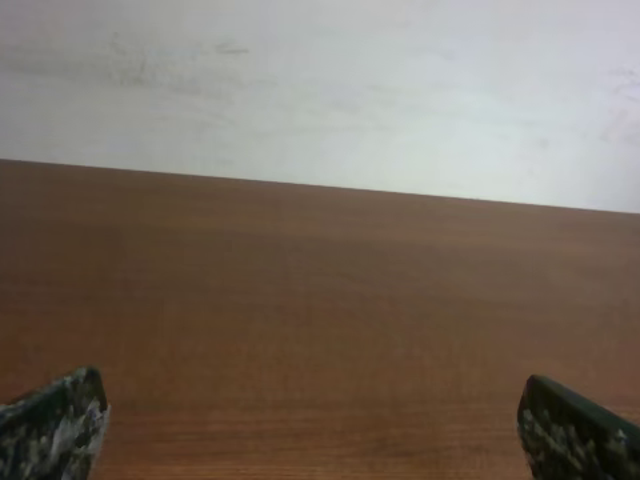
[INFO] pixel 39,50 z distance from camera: 507mm.
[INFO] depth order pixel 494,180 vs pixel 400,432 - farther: Pixel 494,180.
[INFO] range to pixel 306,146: 596mm.
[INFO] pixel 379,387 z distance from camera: 323mm.
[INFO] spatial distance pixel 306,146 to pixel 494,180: 288mm.
